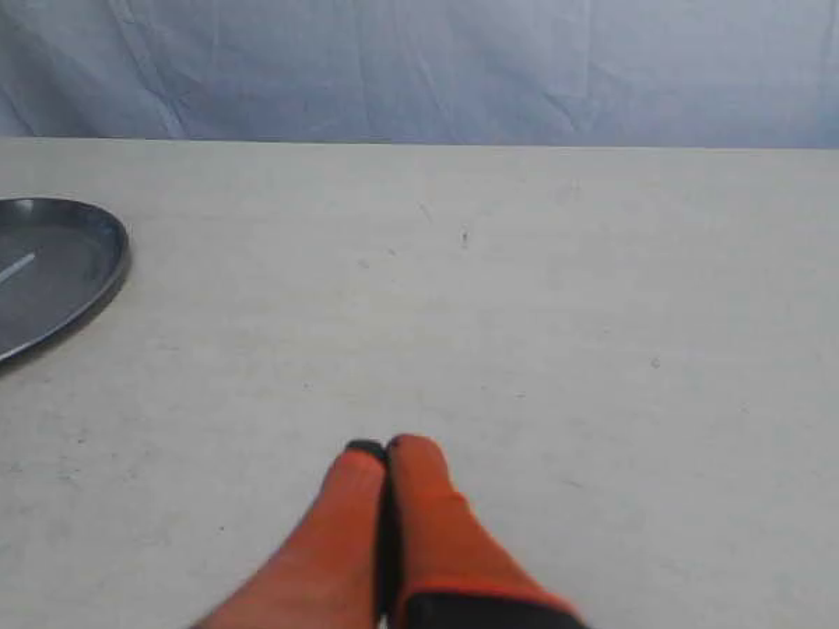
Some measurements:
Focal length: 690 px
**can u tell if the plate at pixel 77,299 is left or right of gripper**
left

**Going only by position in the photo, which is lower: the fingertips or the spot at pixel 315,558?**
the spot at pixel 315,558

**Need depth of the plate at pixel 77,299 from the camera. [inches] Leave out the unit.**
19.2

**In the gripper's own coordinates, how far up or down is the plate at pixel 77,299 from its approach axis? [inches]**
3.7 down

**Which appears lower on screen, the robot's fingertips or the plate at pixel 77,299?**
the robot's fingertips

